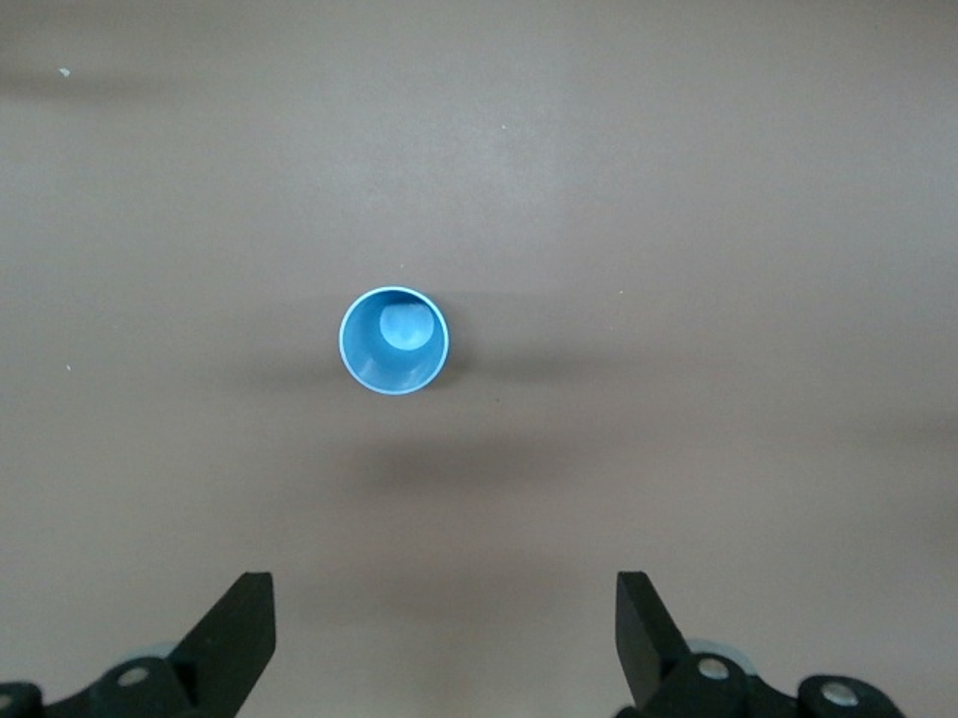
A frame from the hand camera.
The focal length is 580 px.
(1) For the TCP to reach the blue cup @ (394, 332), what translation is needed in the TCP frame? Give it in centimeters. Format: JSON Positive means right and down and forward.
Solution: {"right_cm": -7.0, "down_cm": -6.0, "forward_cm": 36.0}
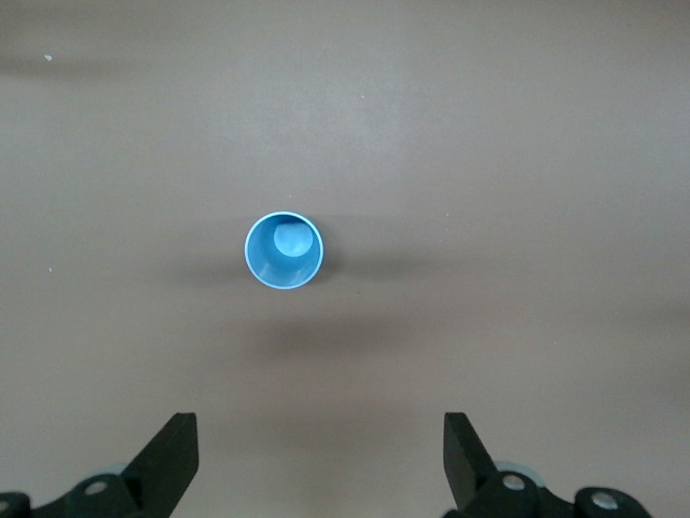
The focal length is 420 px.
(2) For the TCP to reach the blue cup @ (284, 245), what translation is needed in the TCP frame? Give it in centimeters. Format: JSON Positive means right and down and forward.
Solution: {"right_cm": -7.0, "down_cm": -5.3, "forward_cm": 36.1}
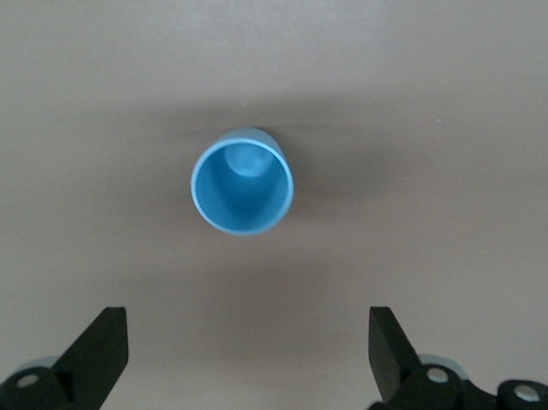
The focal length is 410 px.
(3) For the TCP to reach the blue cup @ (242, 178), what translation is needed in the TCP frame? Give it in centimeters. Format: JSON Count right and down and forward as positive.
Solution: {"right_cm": -2.3, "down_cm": -2.2, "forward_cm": 25.9}
